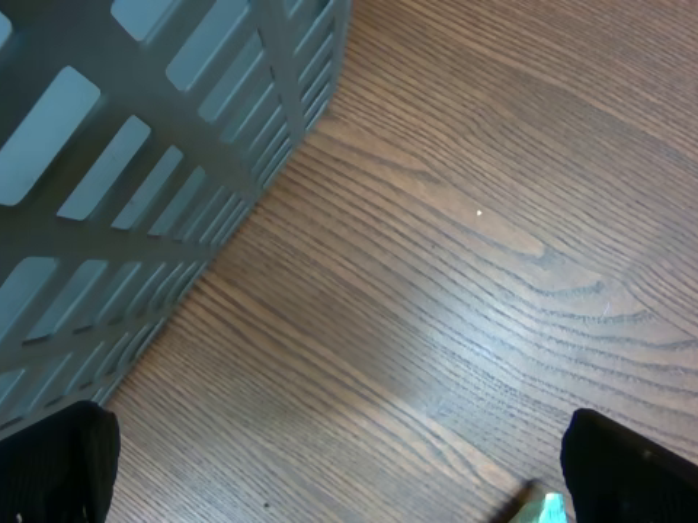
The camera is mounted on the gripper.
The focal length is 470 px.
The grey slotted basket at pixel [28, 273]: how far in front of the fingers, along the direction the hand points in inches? ~1.2 inches
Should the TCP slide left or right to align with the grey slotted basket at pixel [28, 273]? left
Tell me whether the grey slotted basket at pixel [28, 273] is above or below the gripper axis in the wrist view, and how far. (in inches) up 0.8 inches
